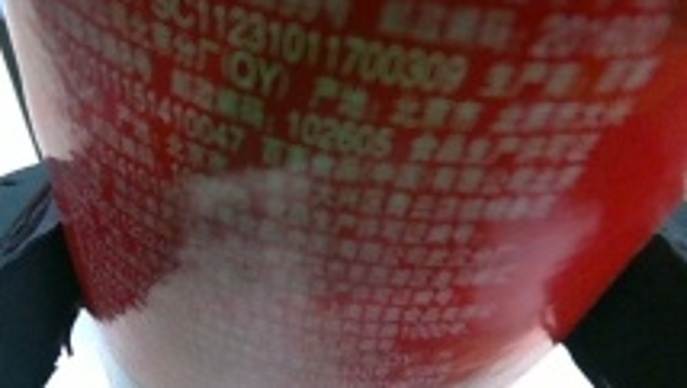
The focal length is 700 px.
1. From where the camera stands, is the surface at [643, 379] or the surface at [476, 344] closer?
surface at [476, 344]
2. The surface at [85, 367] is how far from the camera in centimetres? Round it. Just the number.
34
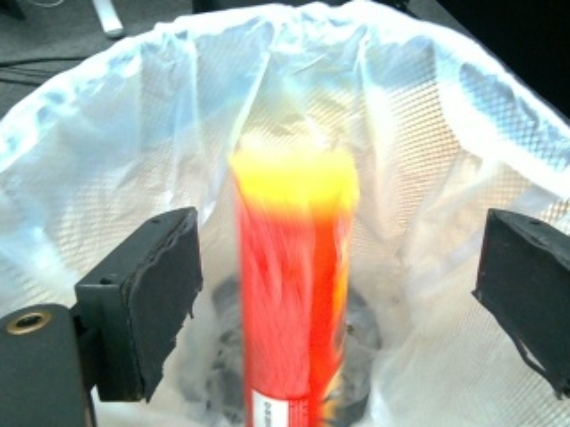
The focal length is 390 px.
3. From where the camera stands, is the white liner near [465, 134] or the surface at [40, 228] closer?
surface at [40, 228]
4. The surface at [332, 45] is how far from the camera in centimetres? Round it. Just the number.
19
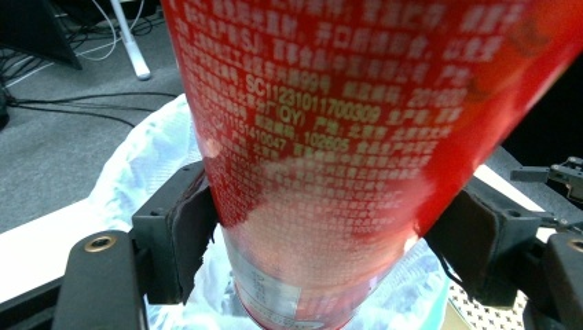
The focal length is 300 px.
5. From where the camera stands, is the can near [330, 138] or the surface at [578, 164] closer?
can near [330, 138]
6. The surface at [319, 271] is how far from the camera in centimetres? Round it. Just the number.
7
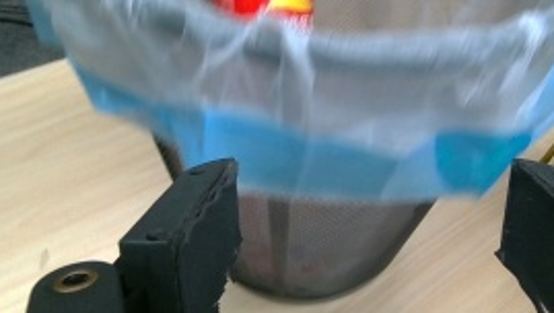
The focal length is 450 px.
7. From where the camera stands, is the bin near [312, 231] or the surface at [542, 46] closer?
surface at [542, 46]
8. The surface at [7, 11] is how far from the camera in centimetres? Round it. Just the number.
153
